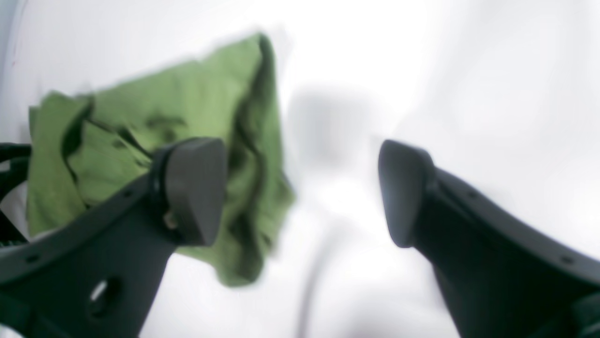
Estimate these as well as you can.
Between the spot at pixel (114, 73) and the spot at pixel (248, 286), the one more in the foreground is the spot at pixel (248, 286).
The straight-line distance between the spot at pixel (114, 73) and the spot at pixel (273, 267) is 0.28 m.
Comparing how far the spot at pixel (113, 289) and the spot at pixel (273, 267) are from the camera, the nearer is the spot at pixel (113, 289).
